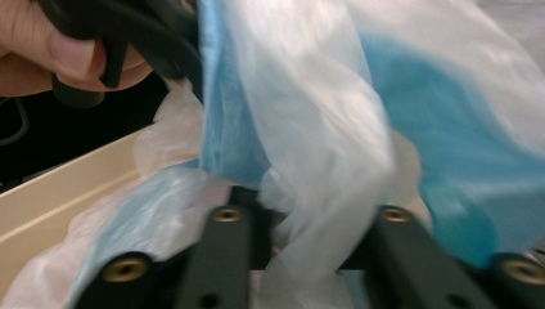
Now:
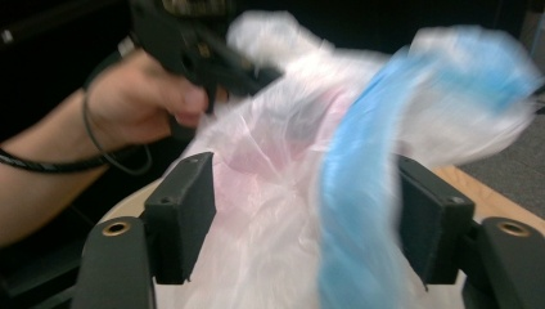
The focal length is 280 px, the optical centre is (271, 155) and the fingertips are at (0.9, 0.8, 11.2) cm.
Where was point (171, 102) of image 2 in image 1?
[29, 49]
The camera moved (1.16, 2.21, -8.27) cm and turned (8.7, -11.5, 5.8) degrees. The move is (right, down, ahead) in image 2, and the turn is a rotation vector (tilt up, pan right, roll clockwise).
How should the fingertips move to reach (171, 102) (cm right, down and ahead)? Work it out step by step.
Match in image 1: (29, 49)
Lens distortion: small
Corrected for the turn = (29, 49) rotated by (-8.7, 11.5, -5.8) degrees = (114, 124)
Disparity in x = 114 - 171 = -57 px
Pixels from centre = 114 - 271 = -157 px
Depth = (focal length · move right - pixels from centre · move ahead) / disparity = (280 · 1.16 - (-157) · (-8.27)) / (-57) = (324.8 - 1298.39) / (-57) = -973.59 / (-57) = 17.1 cm
Right of the camera = (x - centre x) · depth / focal length = (171 - 271) · 17.1 / 280 = -6.1 cm
Down from the camera = (y - centre y) · depth / focal length = (102 - 155) · 17.1 / 280 = -3.2 cm
Offset = (right, down, depth) - fingertips = (-6.1, -3.2, 17.1) - (0.9, 0.8, 11.2) = (-7.0, -4.0, 5.9) cm
Is that point where the fingertips would close? no
